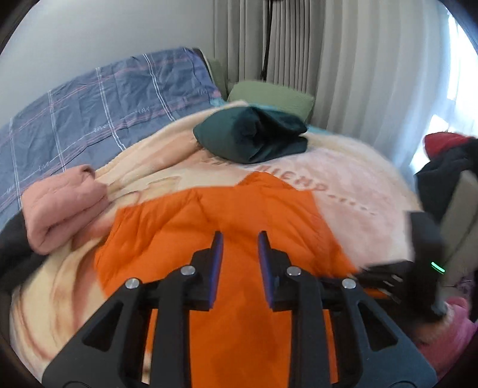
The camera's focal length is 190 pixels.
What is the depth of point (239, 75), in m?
1.208
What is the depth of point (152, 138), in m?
0.570
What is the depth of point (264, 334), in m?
0.127
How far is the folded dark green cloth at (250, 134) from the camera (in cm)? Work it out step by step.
Real size ≈ 12.7 cm
Edge pixels: (247, 105), (253, 163)
Size in pixels = √((253 − 247)² + (163 − 105)²) = 58 px
Distance from the camera = focal length × real size / size in pixels = 190 × 12.7 / 58 = 41.6 cm
